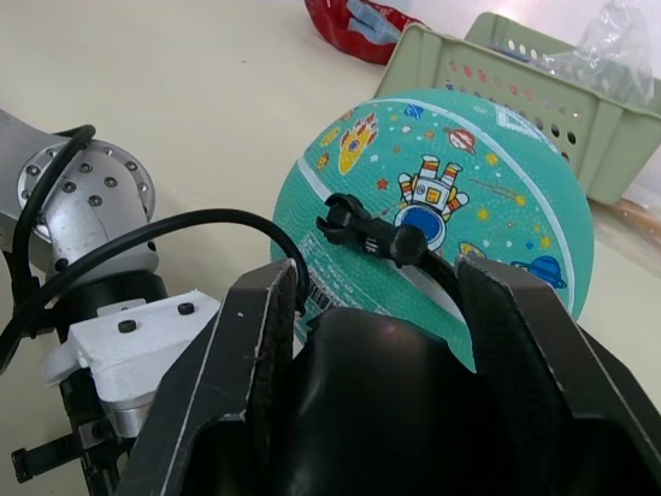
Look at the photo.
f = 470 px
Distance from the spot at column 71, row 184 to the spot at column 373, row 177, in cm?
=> 13.3
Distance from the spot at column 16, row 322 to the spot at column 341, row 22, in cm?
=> 73.2
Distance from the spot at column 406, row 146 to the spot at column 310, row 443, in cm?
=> 16.6
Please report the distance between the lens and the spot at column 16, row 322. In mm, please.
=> 173
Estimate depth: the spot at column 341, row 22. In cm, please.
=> 77.2
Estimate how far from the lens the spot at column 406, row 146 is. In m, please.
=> 0.211
